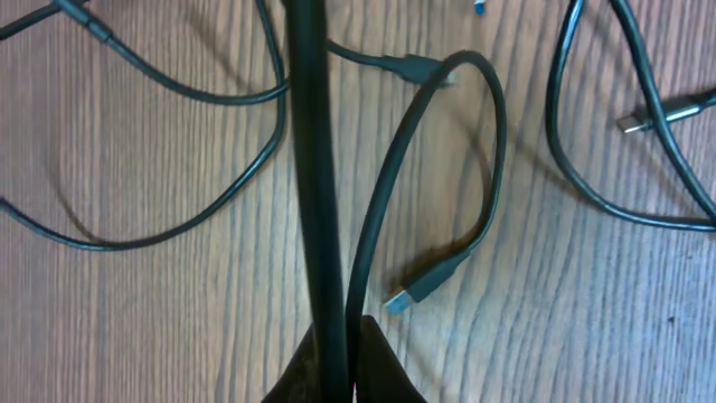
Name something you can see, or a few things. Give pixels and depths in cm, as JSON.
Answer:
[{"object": "silver-tipped USB plug", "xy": [405, 298], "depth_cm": 19.1}]

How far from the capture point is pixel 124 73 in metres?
0.215

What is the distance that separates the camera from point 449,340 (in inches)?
7.48

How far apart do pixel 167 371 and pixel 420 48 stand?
9.34 inches

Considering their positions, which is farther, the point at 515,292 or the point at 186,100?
the point at 186,100

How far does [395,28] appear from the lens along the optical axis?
7.34 inches

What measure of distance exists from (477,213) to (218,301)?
0.154 meters

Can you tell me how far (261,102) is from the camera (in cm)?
19.8

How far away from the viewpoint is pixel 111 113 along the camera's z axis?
21.8 cm

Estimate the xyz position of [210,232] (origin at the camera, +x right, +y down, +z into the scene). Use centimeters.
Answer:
(-8.3, 1.9, 21.0)

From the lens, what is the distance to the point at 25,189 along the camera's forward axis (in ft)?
0.759

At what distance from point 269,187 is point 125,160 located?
9.3 cm

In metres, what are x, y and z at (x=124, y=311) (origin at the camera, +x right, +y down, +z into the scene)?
(-0.143, 0.069, 0.223)

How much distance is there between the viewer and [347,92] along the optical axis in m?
0.192

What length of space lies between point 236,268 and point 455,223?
125 mm

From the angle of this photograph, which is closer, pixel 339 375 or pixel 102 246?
pixel 339 375

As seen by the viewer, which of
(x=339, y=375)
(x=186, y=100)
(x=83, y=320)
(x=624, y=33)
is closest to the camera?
(x=339, y=375)

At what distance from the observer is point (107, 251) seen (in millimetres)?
222
